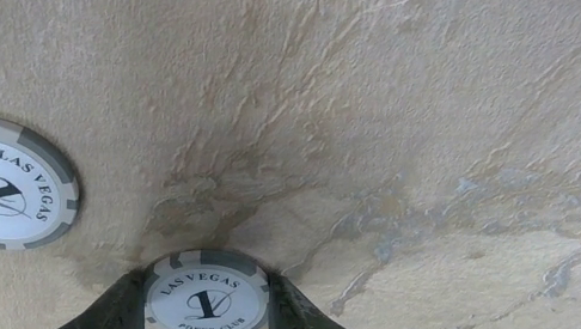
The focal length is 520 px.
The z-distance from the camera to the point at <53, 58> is 101 millimeters.
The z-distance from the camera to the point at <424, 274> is 154 millimeters.
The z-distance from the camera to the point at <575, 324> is 177 millimeters.
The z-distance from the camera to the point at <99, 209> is 126 millimeters.
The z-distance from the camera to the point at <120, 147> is 116 millimeters.
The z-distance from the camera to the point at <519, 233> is 148 millimeters.
